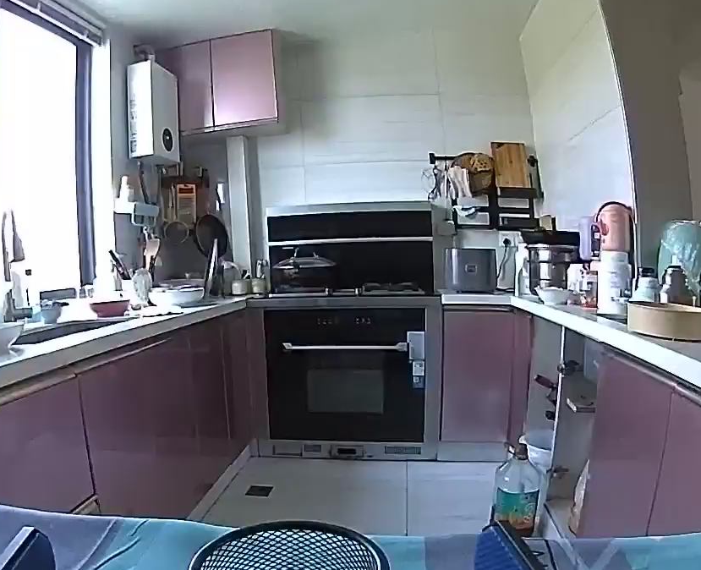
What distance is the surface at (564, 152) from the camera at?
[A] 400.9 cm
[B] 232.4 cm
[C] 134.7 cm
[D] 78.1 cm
[B]

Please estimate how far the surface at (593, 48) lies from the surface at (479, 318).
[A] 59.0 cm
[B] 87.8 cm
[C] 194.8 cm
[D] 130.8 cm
[D]

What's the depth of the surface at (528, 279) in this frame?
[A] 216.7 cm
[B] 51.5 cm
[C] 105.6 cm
[A]

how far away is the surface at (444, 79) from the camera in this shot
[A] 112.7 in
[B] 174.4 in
[A]

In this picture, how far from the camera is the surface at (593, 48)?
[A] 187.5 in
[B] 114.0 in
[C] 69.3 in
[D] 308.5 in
[C]

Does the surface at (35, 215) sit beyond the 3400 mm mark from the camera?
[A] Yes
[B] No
[B]

